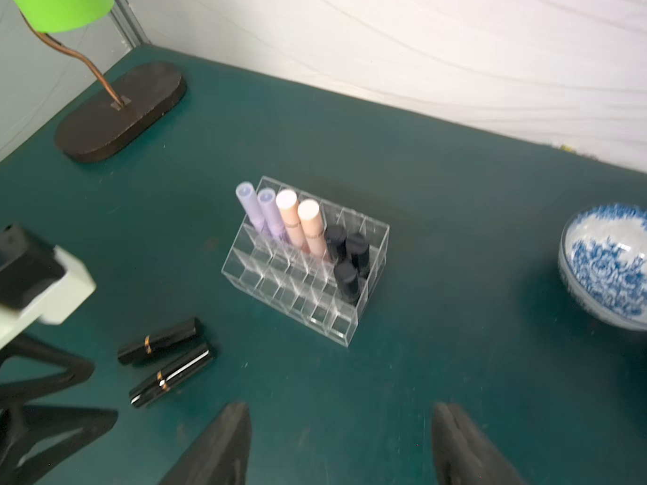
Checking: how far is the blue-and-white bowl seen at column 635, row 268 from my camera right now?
12.1 in

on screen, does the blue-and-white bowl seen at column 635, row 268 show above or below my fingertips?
above

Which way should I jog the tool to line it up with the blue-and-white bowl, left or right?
right

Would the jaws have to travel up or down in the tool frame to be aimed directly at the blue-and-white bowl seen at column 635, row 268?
down

